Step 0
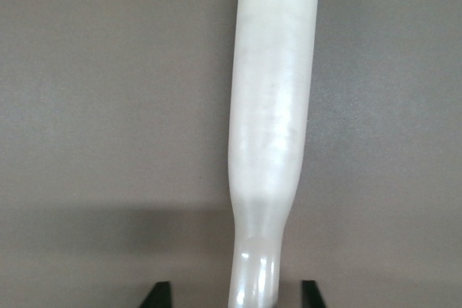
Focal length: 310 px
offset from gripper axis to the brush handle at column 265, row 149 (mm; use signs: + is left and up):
(-16, +77)
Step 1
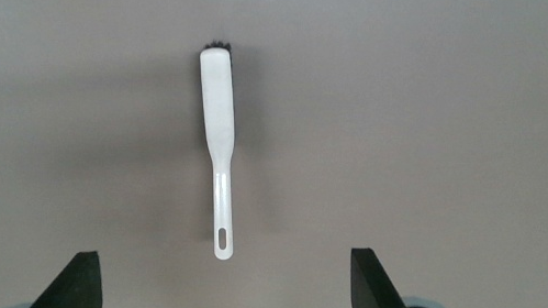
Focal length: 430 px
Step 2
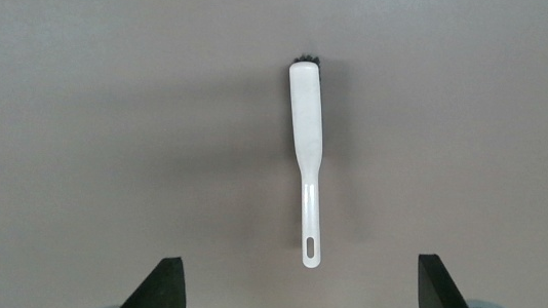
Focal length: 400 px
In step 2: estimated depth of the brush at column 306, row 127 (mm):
543
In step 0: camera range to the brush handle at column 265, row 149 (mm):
157
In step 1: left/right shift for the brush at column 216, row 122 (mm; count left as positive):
+35
